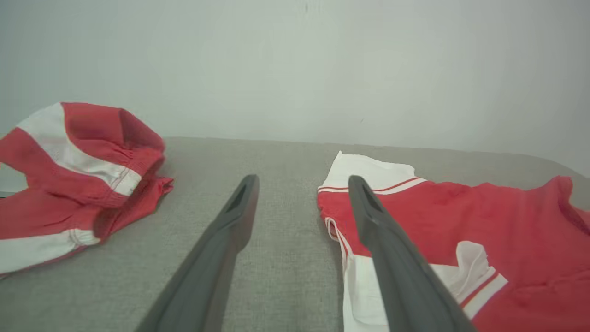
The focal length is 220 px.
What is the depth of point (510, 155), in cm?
49.9
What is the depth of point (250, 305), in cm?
17.6
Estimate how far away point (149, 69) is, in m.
0.512
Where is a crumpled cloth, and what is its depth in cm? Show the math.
Pixel: (78, 185)
Edges: (48, 106), (93, 245)
Size in pixels = sqrt((93 - 48)**2 + (245 - 106)**2) = 146 px
Physical size ~ 13.1 cm
Depth = focal length * physical size / size in pixels = 220 * 13.1 / 146 = 19.7 cm
